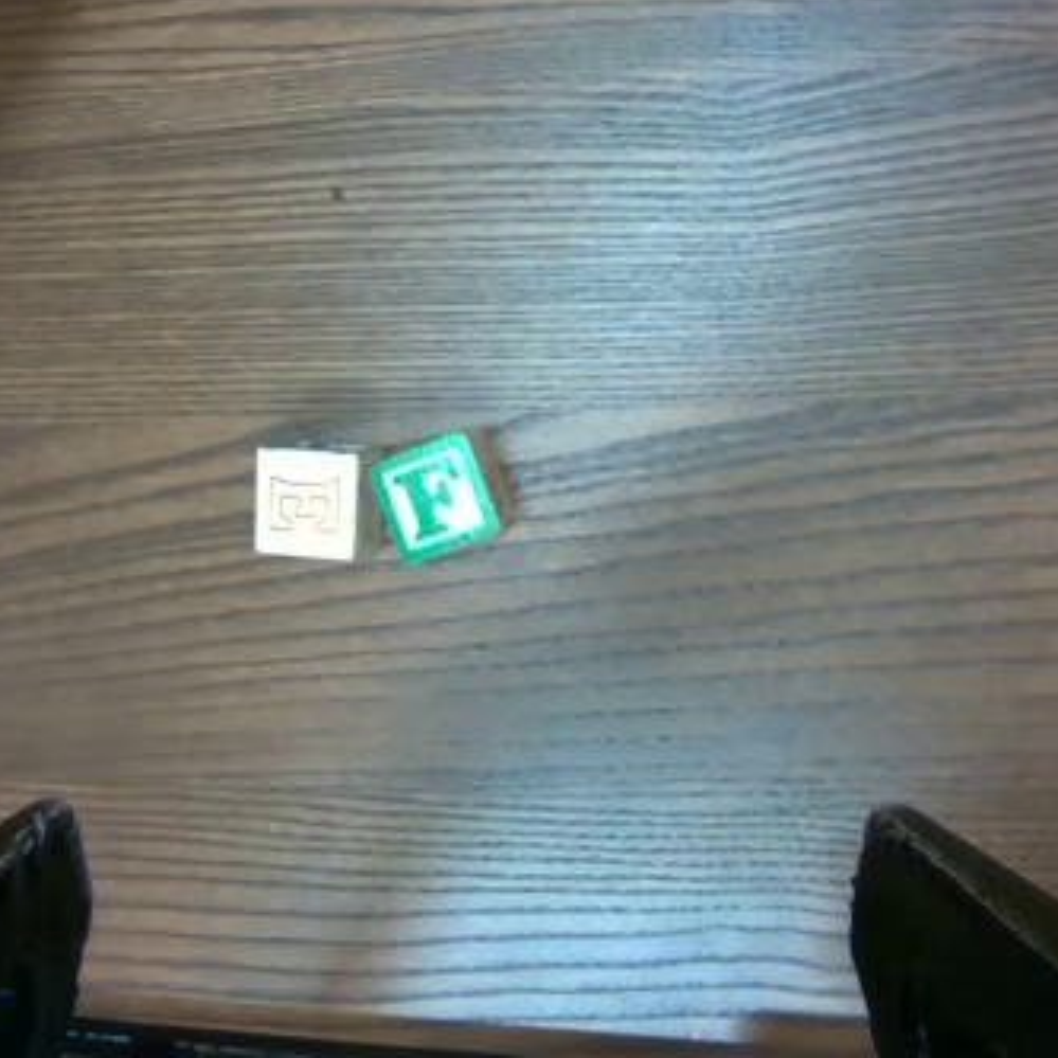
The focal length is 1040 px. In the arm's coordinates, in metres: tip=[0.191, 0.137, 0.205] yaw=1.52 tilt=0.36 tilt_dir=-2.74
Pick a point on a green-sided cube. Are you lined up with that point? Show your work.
Green-sided cube: pixel (443, 503)
Where the gripper would land: (586, 525)
Gap right in the image: about -0.038 m
Gap up in the image: about 0.009 m
Image right, in the arm's axes = (cos(yaw), sin(yaw)) = (cos(1.52), sin(1.52)) = (0.051, 0.999)
Image up, in the arm's axes = (-sin(yaw), cos(yaw)) = (-0.999, 0.051)
Move = gap right * image right + gap up * image up = -0.038 * (0.051, 0.999) + 0.009 * (-0.999, 0.051) = (-0.011, -0.038) m
New position = tip + move = (0.191, 0.137) + (-0.011, -0.038) = (0.180, 0.099) m
Distance to move = sqrt((-0.011)^2 + (-0.038)^2) = 0.040 m
Lined up (within 0.02 m)? 0.040 >= 0.02, so no
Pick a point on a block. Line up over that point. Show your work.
Block: pixel (316, 506)
Where the gripper would land: (586, 525)
Gap right in the image: about -0.074 m
Gap up in the image: about 0.006 m
Image right, in the arm's axes = (cos(yaw), sin(yaw)) = (cos(1.52), sin(1.52)) = (0.051, 0.999)
Image up, in the arm's axes = (-sin(yaw), cos(yaw)) = (-0.999, 0.051)
Move = gap right * image right + gap up * image up = -0.074 * (0.051, 0.999) + 0.006 * (-0.999, 0.051) = (-0.010, -0.074) m
New position = tip + move = (0.191, 0.137) + (-0.010, -0.074) = (0.181, 0.063) m
Distance to move = sqrt((-0.010)^2 + (-0.074)^2) = 0.075 m
Lined up to begin with (within 0.02 m)? 0.075 >= 0.02, so no
